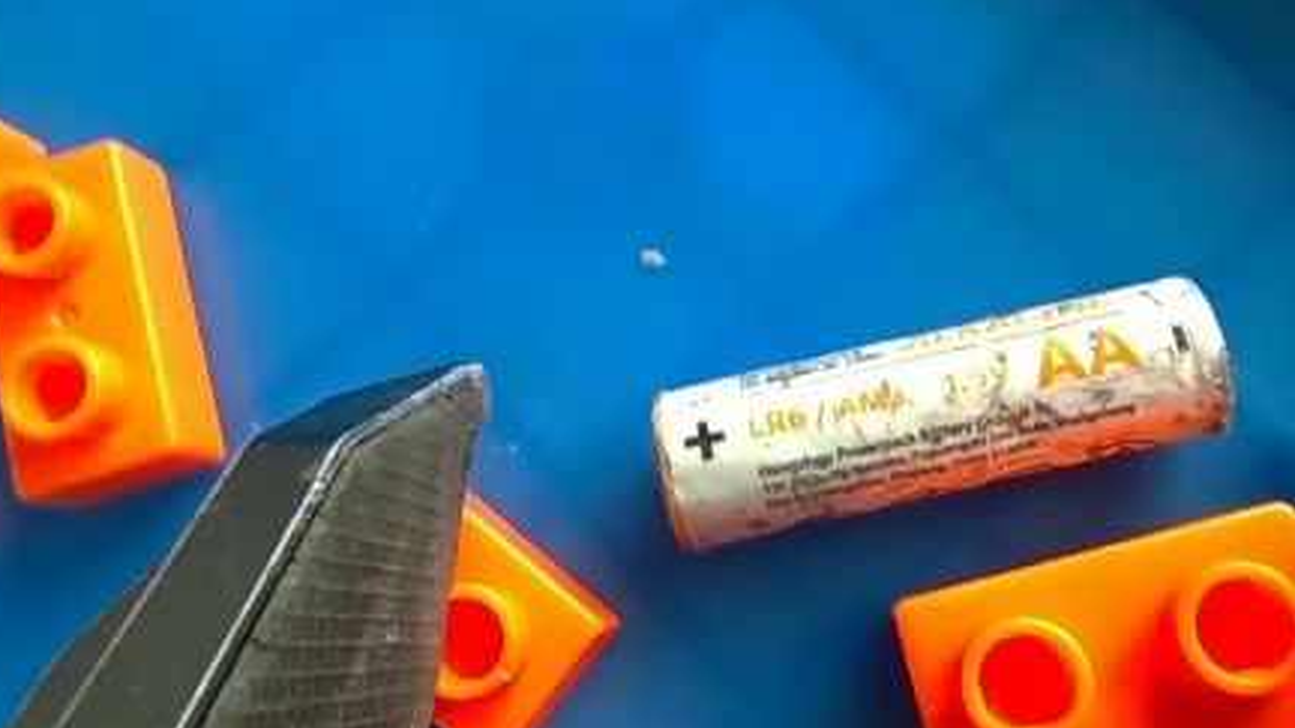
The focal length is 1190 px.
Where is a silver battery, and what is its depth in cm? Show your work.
Position in the image: (867, 429)
Opposite edges: (660, 475), (1224, 348)
Apparent size = sqrt((1224 - 660)**2 + (475 - 348)**2) = 578 px
True size ~ 4.9 cm
Distance = focal length * true size / apparent size = 1190 * 4.9 / 578 = 10.1 cm
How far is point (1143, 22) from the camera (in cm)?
12.3
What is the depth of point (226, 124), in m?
0.13
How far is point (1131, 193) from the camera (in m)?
0.12
